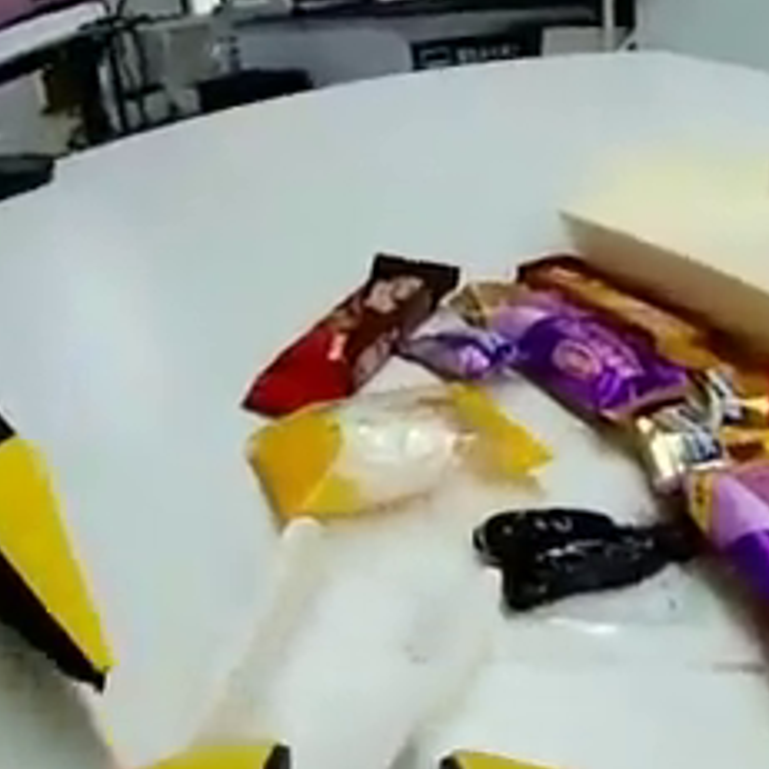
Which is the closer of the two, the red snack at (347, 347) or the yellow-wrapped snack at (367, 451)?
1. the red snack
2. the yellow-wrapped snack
2

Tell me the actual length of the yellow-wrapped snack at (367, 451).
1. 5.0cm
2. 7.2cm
2

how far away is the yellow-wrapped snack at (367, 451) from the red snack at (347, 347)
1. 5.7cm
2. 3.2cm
1

